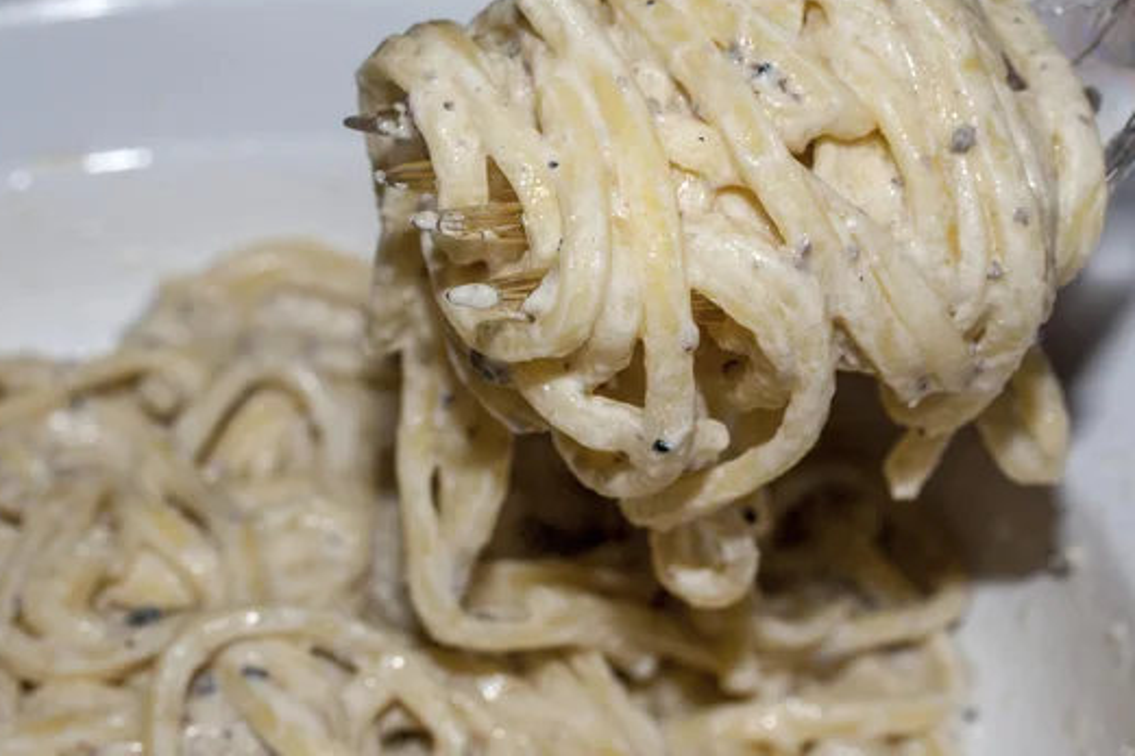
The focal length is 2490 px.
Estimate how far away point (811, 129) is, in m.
0.223
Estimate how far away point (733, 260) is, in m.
0.219
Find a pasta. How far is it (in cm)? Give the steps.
Position in the image: (737, 212)
Opposite edges: (384, 212), (1103, 212)
Apparent size = 1103 - 384 = 719 px
True size ≈ 6.5 cm
Distance = focal length · true size / apparent size = 2490 · 6.5 / 719 = 22.5 cm
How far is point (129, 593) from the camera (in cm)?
29.1
